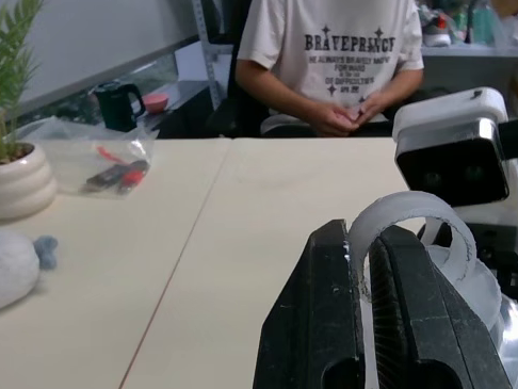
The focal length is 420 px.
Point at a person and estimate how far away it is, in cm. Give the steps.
Position in the image: (334, 41)
Opposite edges: (241, 37), (421, 42)
Apparent size = sqrt((421 - 241)**2 + (42 - 37)**2) = 180 px
True size ~ 45.8 cm
Depth = focal length * true size / apparent size = 420 * 45.8 / 180 = 106.9 cm
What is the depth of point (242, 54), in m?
1.00
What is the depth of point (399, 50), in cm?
106.4
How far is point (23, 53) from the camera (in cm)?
49.1
